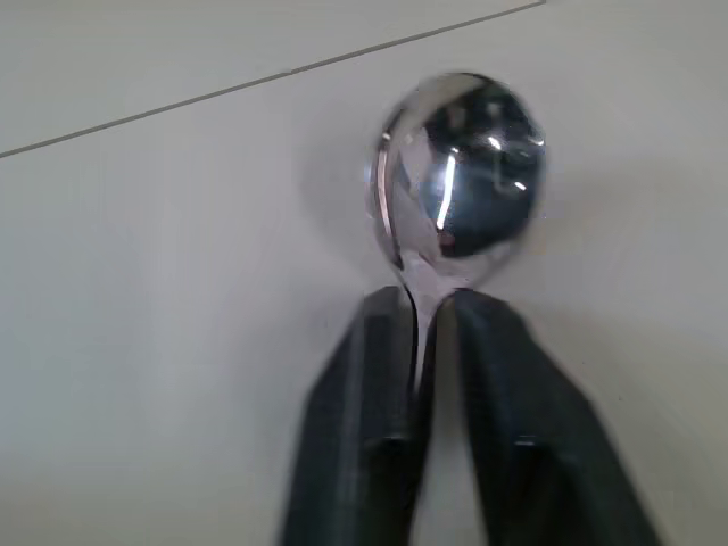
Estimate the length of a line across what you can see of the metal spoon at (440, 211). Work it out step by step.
Real span ≈ 3.7 cm
Endpoints: (374, 159), (502, 260)
Span in pixels = √((502 − 374)² + (260 − 159)²) = 163 px
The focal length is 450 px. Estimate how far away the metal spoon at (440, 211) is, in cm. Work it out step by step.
Depth = focal length × real span ÷ span in pixels = 450 × 3.7 ÷ 163 = 10.2 cm
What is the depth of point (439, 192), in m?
0.10
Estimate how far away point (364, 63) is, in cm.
14.2
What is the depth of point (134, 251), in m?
0.11
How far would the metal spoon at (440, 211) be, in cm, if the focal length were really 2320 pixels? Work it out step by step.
Depth = focal length × real span ÷ span in pixels = 2320 × 3.7 ÷ 163 = 52.7 cm
